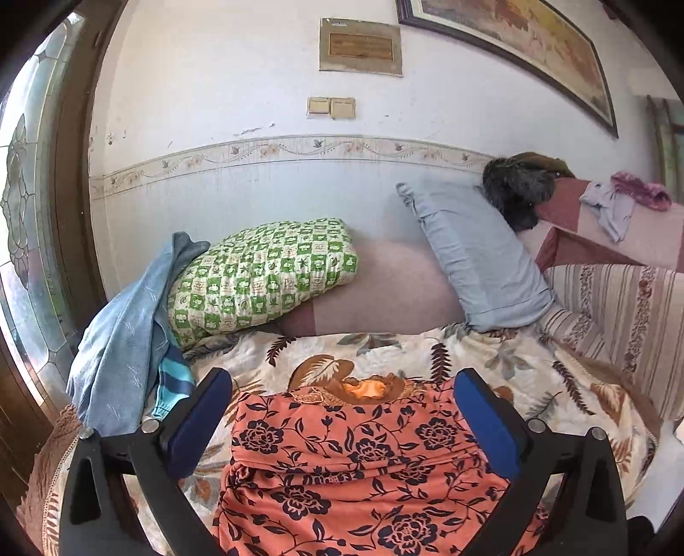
depth of the green checked pillow
[inches] Answer: 23.7
Who's farther from the camera here, pixel <252, 125> or pixel <349, 259>? Answer: pixel <252, 125>
What is the distance between the camera and the grey-blue pillow in inches? Answer: 26.8
Distance of the leaf-print blanket at <385, 351> from the lens in inches? Answer: 24.9
